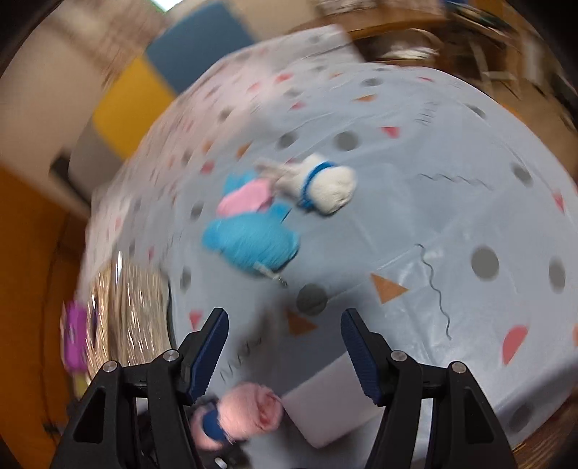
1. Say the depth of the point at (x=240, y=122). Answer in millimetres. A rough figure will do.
334 mm
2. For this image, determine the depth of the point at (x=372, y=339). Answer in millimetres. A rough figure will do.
82 mm
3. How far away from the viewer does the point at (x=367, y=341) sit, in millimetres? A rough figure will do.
81 mm
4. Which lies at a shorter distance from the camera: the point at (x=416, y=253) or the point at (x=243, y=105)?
The point at (x=416, y=253)
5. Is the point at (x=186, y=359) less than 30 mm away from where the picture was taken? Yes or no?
No
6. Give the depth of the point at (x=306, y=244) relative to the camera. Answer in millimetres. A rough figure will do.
225 mm
